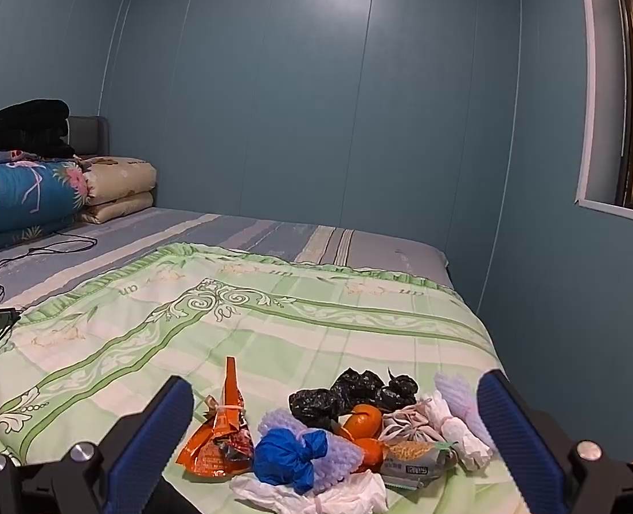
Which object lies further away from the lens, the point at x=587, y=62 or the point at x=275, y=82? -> point at x=275, y=82
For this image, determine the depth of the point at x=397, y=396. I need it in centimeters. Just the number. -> 43
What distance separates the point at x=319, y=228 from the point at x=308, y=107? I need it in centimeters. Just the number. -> 68
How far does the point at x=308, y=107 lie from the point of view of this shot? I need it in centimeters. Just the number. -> 183
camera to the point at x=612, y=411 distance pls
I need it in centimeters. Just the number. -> 54
